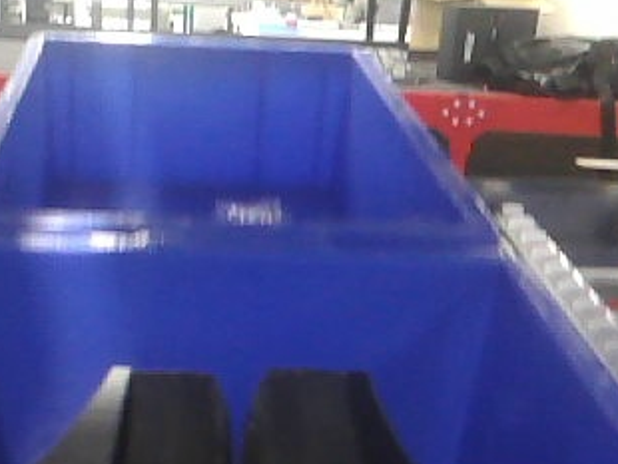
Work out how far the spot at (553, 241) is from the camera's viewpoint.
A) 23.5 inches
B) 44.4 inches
B)
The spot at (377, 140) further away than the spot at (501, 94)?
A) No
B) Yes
A)
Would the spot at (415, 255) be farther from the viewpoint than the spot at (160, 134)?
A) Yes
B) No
B)
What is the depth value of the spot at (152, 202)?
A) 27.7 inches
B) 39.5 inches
B)
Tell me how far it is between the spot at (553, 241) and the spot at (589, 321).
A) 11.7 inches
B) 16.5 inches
A)
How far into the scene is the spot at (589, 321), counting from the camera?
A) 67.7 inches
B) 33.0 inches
B)
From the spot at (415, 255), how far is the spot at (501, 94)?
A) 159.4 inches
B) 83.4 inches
B)
